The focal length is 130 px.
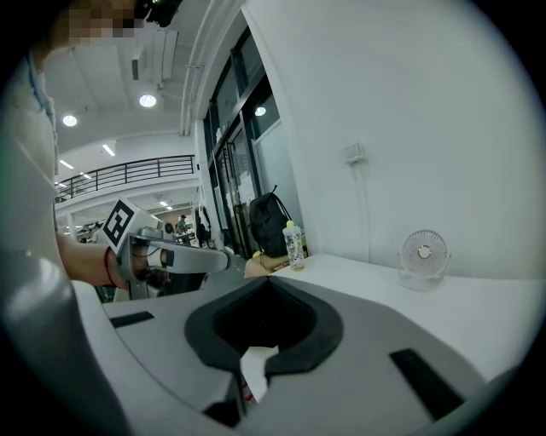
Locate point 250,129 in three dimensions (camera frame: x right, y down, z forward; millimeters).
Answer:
(-300, -1286, 1739)

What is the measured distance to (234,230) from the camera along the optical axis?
9.742ft

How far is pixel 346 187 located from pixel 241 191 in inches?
78.37

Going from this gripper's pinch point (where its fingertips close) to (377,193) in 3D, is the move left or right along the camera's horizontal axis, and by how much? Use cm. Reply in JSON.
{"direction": "right", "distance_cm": 46.6}

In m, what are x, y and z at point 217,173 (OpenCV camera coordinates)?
(-1.344, -1.022, 3.052)

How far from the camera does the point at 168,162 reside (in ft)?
12.229

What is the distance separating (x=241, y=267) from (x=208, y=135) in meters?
4.088

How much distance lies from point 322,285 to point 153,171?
5526 mm

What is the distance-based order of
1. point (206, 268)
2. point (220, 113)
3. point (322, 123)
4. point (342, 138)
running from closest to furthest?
point (206, 268) → point (342, 138) → point (322, 123) → point (220, 113)

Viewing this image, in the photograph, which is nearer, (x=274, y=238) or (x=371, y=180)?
(x=371, y=180)

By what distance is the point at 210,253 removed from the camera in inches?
5.74

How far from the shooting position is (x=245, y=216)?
2.412m

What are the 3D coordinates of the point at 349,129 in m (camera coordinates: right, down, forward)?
(0.364, -0.390, 0.474)

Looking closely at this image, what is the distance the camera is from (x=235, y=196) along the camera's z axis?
241.6cm

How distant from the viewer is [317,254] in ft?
2.388

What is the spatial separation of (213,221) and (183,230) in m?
1.059

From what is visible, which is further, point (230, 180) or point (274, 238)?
point (230, 180)

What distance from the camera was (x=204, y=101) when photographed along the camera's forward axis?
301.9 centimetres

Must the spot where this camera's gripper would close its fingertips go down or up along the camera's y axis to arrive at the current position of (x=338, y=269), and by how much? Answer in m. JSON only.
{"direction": "down", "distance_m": 0.201}

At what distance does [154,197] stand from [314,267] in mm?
5198

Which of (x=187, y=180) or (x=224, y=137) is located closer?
(x=224, y=137)

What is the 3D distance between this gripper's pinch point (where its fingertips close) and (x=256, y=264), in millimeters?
819

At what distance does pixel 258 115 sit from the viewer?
5.326ft

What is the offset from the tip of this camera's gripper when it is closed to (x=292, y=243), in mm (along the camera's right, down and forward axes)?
(107, 86, 464)

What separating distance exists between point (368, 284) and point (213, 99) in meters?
5.115

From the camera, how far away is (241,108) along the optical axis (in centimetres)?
162.8

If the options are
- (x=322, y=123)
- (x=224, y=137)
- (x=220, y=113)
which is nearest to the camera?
(x=322, y=123)
